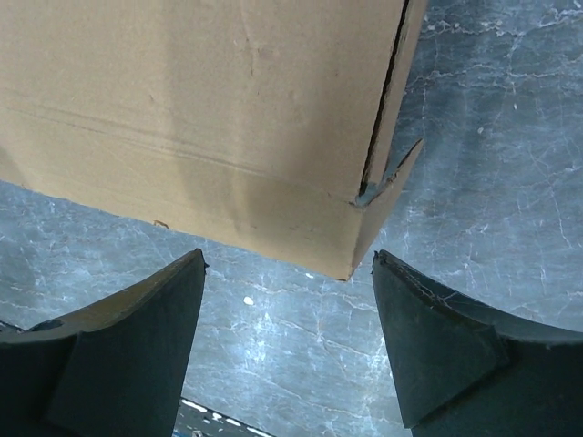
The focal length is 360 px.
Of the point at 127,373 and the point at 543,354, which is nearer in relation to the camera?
the point at 543,354

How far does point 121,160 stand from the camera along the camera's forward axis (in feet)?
0.497

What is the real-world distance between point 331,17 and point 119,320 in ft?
0.318

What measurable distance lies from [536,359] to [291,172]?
0.298 feet

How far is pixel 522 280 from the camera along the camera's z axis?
18.4 cm

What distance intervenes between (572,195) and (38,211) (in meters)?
0.357

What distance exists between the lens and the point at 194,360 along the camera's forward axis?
1.009 feet

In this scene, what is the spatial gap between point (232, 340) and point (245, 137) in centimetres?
20.0

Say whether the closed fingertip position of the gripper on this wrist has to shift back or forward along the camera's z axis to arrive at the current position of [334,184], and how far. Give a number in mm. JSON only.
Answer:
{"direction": "back", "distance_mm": 26}

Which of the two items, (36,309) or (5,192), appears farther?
(36,309)

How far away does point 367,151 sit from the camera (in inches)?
4.49

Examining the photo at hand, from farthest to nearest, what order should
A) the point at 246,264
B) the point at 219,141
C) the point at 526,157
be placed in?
the point at 246,264 → the point at 526,157 → the point at 219,141

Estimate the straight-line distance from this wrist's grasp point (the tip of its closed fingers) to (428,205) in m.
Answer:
0.083

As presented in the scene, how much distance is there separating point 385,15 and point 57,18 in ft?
0.389

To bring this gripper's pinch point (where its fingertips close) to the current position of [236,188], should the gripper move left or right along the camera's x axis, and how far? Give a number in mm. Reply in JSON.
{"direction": "left", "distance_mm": 20}

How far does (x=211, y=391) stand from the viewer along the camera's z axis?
1.051 ft

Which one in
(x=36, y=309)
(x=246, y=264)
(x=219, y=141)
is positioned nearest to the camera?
(x=219, y=141)

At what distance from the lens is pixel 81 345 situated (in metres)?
0.063

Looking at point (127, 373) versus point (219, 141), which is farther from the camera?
point (219, 141)

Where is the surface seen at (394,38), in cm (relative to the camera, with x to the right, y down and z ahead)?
(2.9, -5.0, 9.8)

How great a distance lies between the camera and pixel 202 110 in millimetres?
127

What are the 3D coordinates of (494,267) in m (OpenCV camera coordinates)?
(0.107, 0.025, 0.186)

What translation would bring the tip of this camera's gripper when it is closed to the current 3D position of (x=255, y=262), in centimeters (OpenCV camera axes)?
(-2.2, 1.2, 8.8)

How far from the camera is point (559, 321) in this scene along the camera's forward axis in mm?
187

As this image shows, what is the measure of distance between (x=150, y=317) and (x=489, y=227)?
0.532 feet

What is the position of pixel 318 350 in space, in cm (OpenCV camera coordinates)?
(1.9, 9.4, 25.5)

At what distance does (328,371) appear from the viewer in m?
0.261
